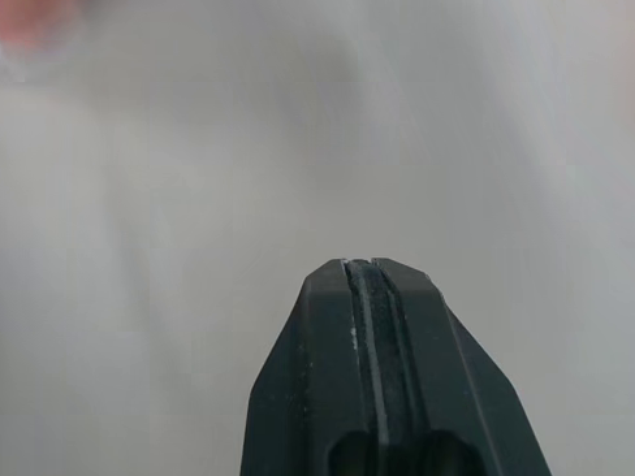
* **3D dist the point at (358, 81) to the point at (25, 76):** 127 mm
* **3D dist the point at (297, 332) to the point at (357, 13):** 189 mm
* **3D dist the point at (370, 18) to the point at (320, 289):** 181 mm
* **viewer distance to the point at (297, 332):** 71 mm
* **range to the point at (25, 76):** 183 mm
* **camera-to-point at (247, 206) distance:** 180 mm
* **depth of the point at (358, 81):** 209 mm
